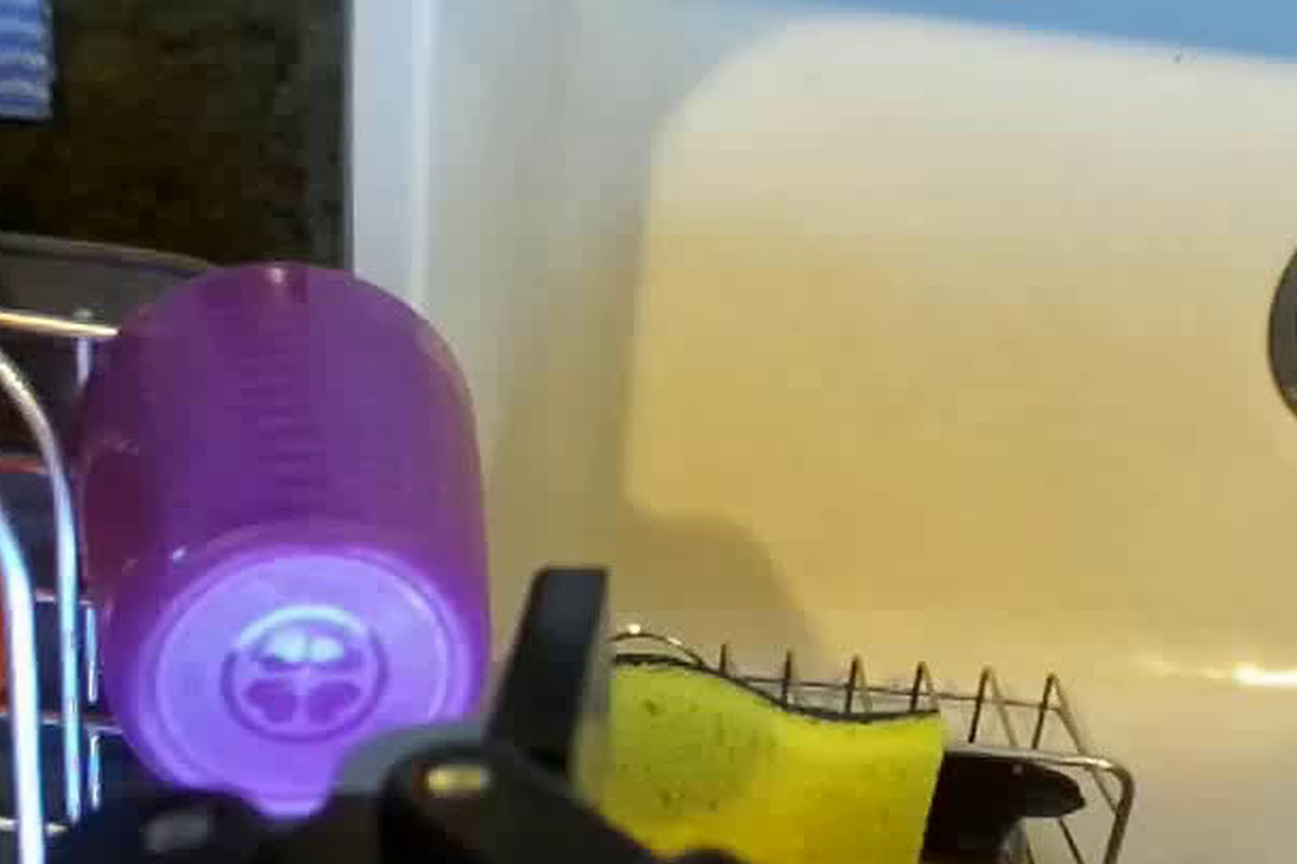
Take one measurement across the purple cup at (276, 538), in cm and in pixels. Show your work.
Actual size ≈ 6.4 cm
Endpoints: (84, 560), (483, 516)
Size in pixels = √((483 - 84)² + (560 - 516)²) = 401 px
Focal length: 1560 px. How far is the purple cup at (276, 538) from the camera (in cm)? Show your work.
Distance from the camera = focal length × actual size / size in pixels = 1560 × 6.4 / 401 = 24.9 cm
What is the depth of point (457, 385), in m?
0.294
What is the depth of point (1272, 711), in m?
0.633
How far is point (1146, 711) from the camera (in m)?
0.628
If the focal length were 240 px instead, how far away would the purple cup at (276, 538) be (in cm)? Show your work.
Distance from the camera = focal length × actual size / size in pixels = 240 × 6.4 / 401 = 3.8 cm
